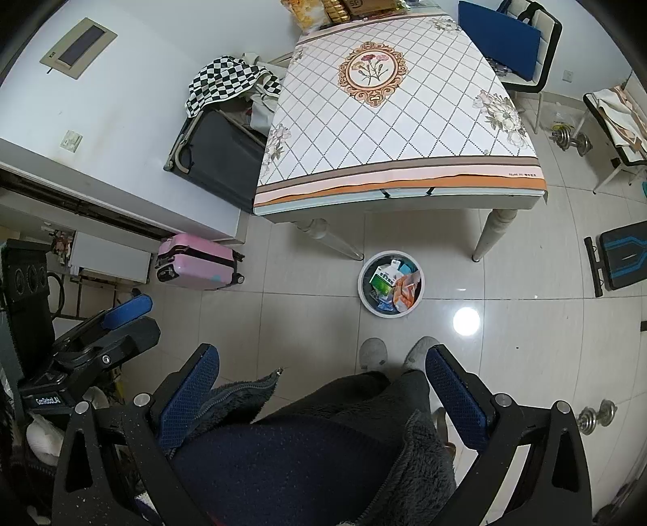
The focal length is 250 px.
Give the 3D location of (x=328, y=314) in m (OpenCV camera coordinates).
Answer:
(0.035, 0.188, 1.211)

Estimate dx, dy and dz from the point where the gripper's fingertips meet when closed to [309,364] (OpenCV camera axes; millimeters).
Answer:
(-60, 412, 1075)

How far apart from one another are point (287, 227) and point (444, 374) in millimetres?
1390

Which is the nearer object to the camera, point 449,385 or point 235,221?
point 449,385

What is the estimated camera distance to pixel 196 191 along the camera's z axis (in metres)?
1.17

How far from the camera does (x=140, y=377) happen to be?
1960 mm

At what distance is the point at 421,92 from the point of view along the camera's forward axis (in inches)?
17.84

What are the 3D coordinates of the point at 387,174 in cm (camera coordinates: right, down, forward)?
(13.1, -20.0, 45.7)

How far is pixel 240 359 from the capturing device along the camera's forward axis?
55.00 inches

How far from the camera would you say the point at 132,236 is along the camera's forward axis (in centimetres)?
172.6

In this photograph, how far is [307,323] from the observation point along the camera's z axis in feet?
4.10

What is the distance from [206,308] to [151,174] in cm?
98.4

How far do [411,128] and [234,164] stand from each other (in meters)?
1.06

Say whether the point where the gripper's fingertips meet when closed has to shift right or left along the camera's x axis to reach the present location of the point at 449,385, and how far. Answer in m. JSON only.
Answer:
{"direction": "right", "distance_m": 0.052}

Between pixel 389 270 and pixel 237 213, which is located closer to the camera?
pixel 389 270

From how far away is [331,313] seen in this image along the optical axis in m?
1.21

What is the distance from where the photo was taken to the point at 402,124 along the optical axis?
1.517 feet

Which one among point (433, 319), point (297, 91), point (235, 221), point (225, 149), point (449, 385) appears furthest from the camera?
point (235, 221)

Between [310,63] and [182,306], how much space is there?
181.3cm

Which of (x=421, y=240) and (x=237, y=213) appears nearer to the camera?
(x=421, y=240)

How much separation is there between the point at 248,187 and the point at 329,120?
0.93m

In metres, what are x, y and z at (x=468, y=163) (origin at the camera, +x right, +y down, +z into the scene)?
(0.284, -0.216, 0.386)

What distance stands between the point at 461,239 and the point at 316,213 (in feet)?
2.52

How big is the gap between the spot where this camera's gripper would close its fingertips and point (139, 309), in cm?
18.4

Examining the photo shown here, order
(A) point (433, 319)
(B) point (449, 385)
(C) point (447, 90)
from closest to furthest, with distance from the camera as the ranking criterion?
(B) point (449, 385)
(C) point (447, 90)
(A) point (433, 319)

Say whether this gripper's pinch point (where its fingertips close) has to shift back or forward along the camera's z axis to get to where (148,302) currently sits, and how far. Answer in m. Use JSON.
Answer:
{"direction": "forward", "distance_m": 0.068}

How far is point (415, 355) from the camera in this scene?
0.94 metres
